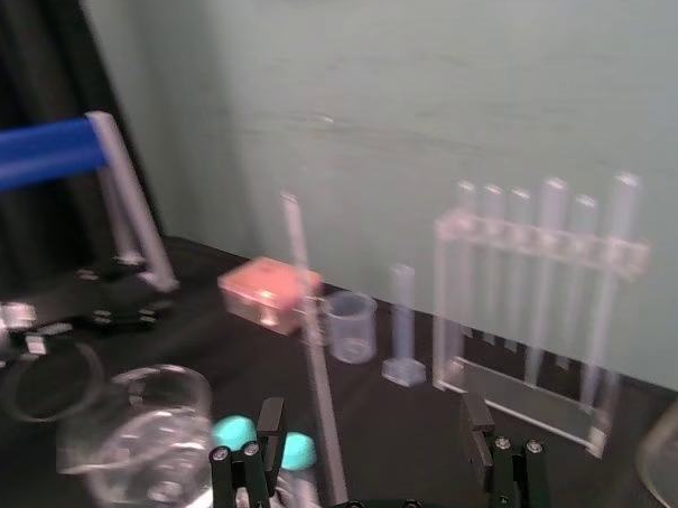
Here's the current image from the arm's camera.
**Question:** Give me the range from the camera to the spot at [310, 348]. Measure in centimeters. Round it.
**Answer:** 55 cm

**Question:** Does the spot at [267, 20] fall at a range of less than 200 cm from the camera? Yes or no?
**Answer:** yes

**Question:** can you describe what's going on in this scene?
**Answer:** a black-covered table holds a bunch of lab-style items, including clear containers, a rack of tubes, a small reddish box and a couple of teal-capped containers. there's a pale wall behind it, with dark cloth and a blue and silver frame off to the left. dark gripper fingers poke in at the bottom.

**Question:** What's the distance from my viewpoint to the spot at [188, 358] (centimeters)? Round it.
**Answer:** 55 cm

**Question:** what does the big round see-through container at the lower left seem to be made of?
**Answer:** clear glass or plastic

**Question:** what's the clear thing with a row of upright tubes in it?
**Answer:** it looks like a test tube rack holding several clear tubes.

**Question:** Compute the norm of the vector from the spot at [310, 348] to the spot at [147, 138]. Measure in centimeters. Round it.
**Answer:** 110 cm

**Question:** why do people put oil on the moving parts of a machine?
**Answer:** oil cuts down friction so the parts move smoothly and wear out more slowly.

